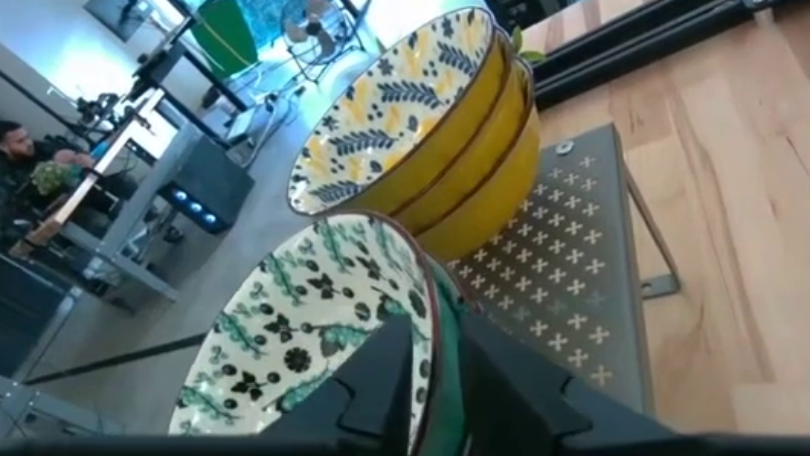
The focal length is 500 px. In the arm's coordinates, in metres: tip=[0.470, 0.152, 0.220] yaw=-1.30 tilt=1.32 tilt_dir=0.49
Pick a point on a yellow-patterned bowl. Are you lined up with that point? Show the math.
Yellow-patterned bowl: at (386, 139)
Spot straight below the gripper: (447, 347)
Gap right in the picture ~ -0.034 m
Gap up in the picture ~ 0.173 m
Picture right, in the arm's axes = (cos(yaw), sin(yaw)) = (cos(-1.30), sin(-1.30)) = (0.267, -0.964)
Picture up, in the arm's axes = (-sin(yaw), cos(yaw)) = (0.964, 0.267)
Move = gap right * picture right + gap up * picture up = -0.034 * (0.267, -0.964) + 0.173 * (0.964, 0.267) = (0.158, 0.079) m
New position = tip + move = (0.470, 0.152) + (0.158, 0.079) = (0.628, 0.231) m
Distance to move = sqrt(0.158**2 + 0.079**2) = 0.177 m
Lined up (within 0.02 m)? 0.177 >= 0.02, so no
